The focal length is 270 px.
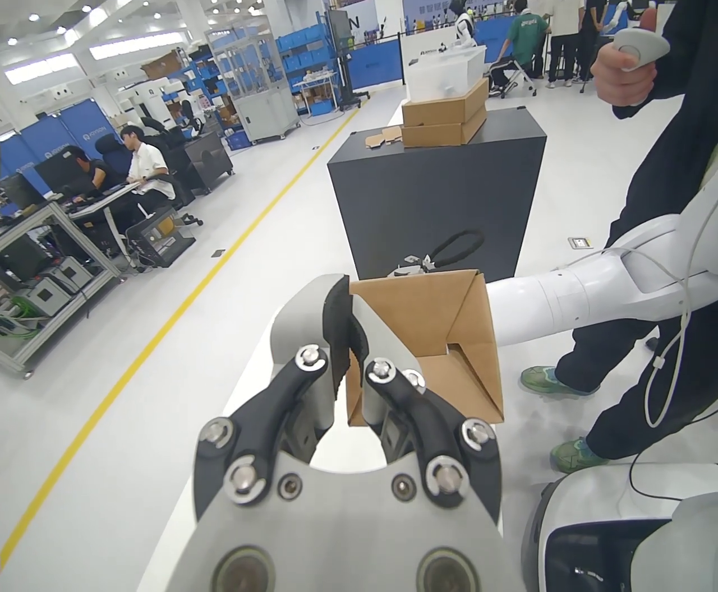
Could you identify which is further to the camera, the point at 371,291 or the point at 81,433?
the point at 81,433

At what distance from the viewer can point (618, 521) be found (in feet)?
1.83

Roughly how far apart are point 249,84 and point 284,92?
66.1cm

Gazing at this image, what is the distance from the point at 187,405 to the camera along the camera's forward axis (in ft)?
4.80

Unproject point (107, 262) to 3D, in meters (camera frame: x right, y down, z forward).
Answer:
(-2.415, -0.371, 2.560)

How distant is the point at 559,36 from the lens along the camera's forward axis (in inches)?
143.74

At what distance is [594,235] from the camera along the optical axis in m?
1.67

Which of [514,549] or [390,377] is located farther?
[514,549]

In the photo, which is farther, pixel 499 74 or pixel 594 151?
pixel 499 74

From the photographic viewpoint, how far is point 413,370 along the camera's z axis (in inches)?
3.58

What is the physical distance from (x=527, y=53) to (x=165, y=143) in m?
5.46

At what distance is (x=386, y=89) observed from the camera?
642.0 centimetres

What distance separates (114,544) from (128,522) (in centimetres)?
9.9

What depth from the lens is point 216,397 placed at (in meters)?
1.45

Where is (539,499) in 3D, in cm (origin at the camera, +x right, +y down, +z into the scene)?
(65.4, 68.8, 86.7)

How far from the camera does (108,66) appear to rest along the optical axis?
4.52 meters

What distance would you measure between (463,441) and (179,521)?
0.68 metres

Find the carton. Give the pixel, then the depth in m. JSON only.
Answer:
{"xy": [432, 325], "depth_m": 0.153}
